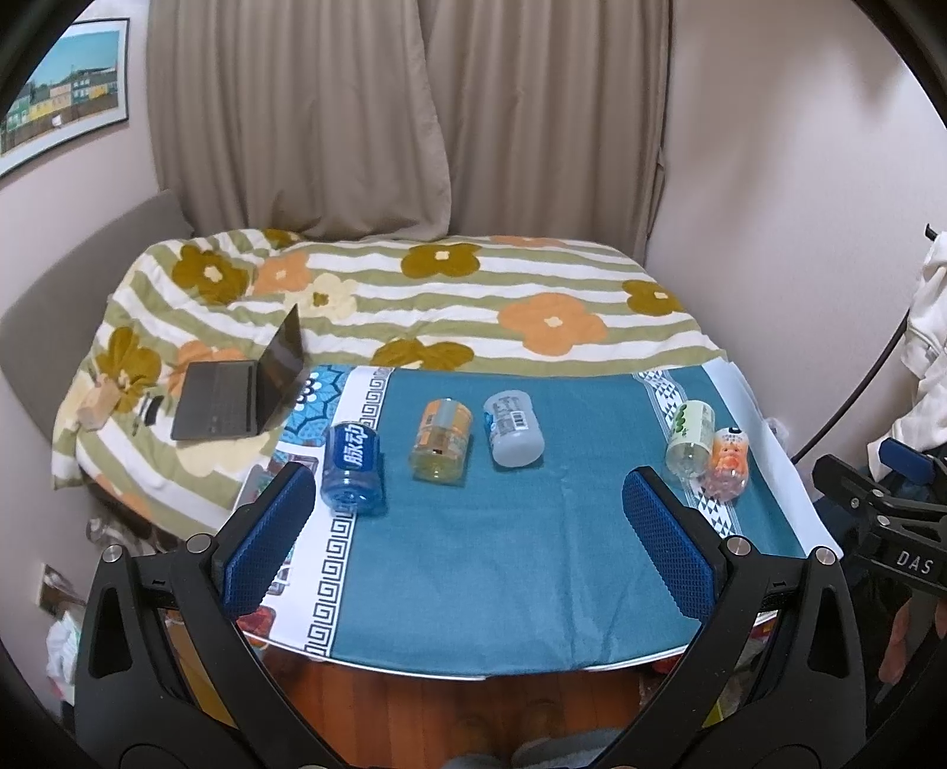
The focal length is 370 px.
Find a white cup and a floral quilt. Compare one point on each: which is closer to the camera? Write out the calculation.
White cup: pixel (512, 427), depth ≈ 38.8 cm
Floral quilt: pixel (450, 296), depth ≈ 103.6 cm
Compare the depths: 38.8 < 103.6
Closer: white cup
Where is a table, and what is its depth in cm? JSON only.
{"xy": [474, 668], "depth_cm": 23.9}
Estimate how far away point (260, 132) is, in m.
1.049
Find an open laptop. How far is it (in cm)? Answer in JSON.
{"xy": [243, 390], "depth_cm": 75.5}
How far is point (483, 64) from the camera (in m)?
1.007
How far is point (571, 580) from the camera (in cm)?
30.7
